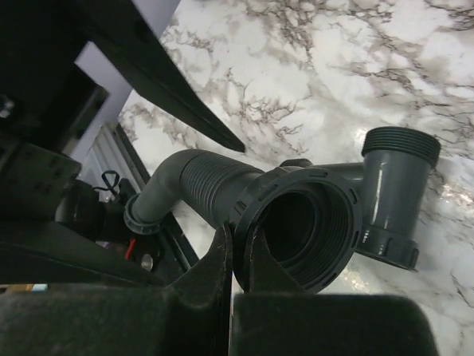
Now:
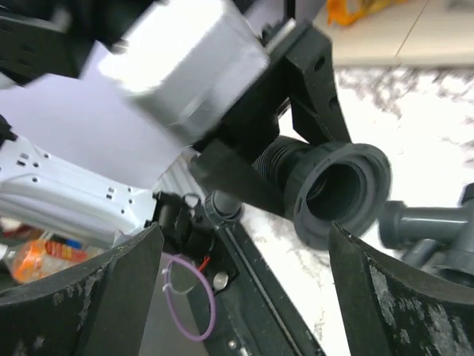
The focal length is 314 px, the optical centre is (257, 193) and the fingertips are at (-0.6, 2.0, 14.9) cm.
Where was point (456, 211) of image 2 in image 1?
[355, 168]
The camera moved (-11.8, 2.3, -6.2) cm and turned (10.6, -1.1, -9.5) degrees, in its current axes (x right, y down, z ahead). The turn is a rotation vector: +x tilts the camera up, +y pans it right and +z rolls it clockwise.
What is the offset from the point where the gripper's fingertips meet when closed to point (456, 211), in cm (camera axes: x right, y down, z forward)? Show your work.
In image 1: (355, 168)
Lens distortion: small
With the camera's turn undone = (355, 168) rotated by (-10.6, 1.1, 9.5) degrees = (360, 243)
Disparity in x = 360 − 456 = -96 px
Pixels from centre = 360 − 257 = 103 px
Depth = (focal length × move right − pixels from centre × move ahead) ÷ disparity = (314 × (-11.8) − 103 × (-6.2)) ÷ (-96) = (-3705.2 − (-638.6)) ÷ (-96) = -3066.6 ÷ (-96) = 31.9 cm
Right of the camera ≈ 20.5 cm
Down from the camera ≈ 1.8 cm
Offset = (right, down, depth) − fingertips = (20.5, 1.8, 31.9) − (-0.6, 2.0, 14.9) = (21.1, -0.2, 17.0) cm
Would the fingertips close on that exact spot? no
